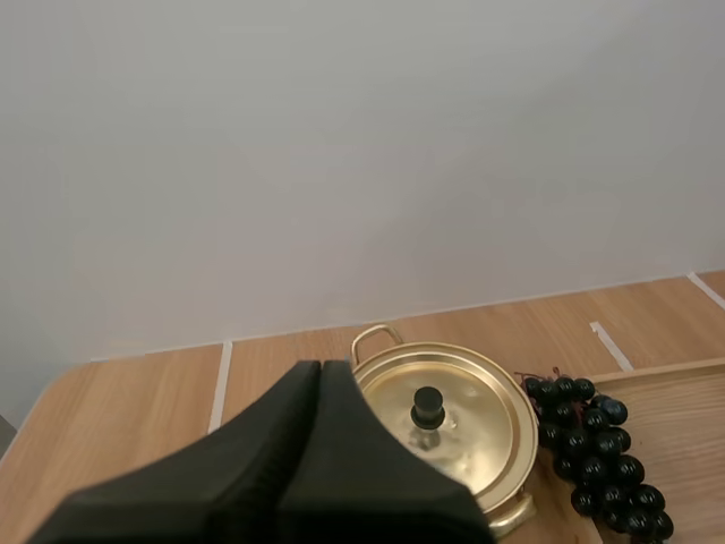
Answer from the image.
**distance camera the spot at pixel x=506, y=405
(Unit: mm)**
371mm

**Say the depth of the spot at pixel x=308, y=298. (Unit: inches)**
21.0in

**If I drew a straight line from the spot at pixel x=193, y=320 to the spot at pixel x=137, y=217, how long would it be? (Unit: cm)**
14.7cm

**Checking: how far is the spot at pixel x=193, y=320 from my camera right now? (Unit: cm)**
53.4cm

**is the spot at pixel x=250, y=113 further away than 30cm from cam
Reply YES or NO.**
YES

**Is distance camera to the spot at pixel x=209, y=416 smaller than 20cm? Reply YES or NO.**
NO

